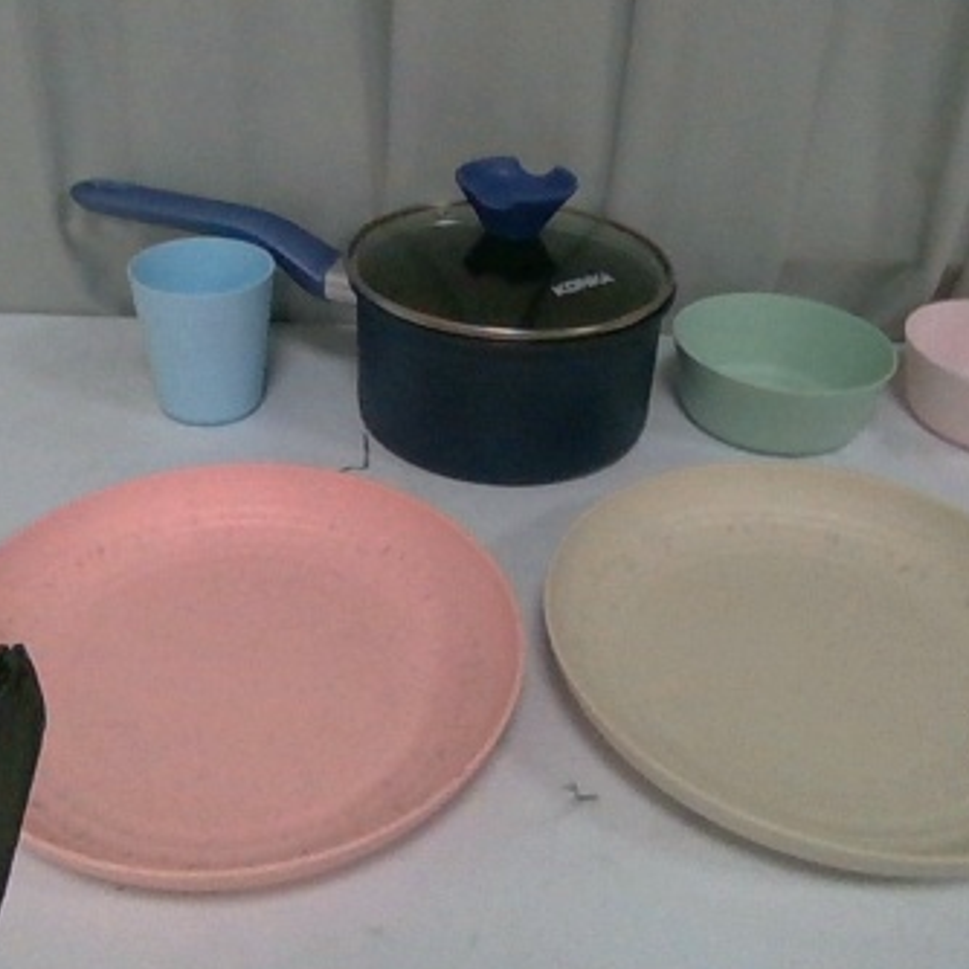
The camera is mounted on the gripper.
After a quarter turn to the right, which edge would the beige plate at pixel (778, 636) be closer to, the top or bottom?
Bottom.
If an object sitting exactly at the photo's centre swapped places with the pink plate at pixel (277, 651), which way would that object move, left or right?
Left.
